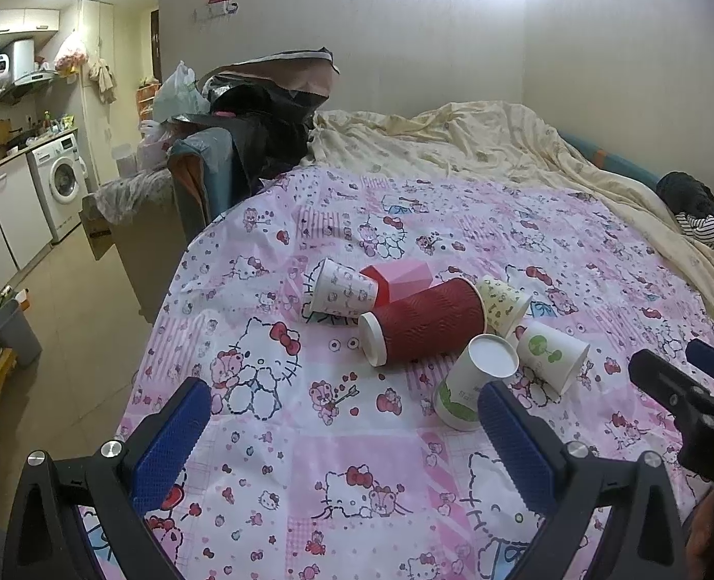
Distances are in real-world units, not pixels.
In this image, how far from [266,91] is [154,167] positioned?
0.54 meters

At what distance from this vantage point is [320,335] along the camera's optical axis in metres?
0.38

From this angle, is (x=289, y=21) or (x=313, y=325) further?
(x=289, y=21)

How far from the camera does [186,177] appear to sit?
1.489 ft

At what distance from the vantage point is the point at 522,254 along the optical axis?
551mm

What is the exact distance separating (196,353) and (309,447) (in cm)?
17.2

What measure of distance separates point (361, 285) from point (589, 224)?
2.450ft

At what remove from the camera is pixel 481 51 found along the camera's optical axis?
1.30 metres

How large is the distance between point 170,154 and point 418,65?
149.1 centimetres

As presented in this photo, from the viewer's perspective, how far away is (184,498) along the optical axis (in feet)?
0.61

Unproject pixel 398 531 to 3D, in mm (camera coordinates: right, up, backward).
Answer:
(35, -189, -193)

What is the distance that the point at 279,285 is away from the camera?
0.43 meters

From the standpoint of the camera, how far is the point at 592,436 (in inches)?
10.17

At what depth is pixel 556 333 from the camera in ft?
1.05

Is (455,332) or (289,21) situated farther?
(289,21)

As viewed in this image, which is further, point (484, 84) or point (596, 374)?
point (484, 84)

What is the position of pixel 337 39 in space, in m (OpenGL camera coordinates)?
(-0.081, 1.275, -1.233)
